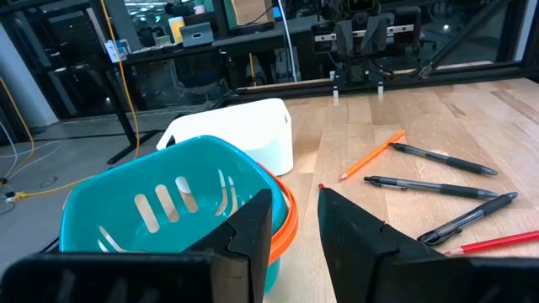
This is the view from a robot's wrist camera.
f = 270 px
With y pointing up, when moving the mouse from the orange pencil located at (352, 169) to the red pencil located at (526, 236), is the vertical offset negative or positive?
1: positive
2: negative
2
Which of the image's two halves, right or left, should you print if you want the orange pencil located at (352, 169) in the print?
1: right
2: left
1
To set a sponge in the same half of the image as the red pencil located at (526, 236), should the robot put it in the left or right half?
1: right
2: left
1
In a top-bottom mirrored copy of this photo, which side shows the orange pencil located at (352, 169), left or right?
1: right
2: left
1
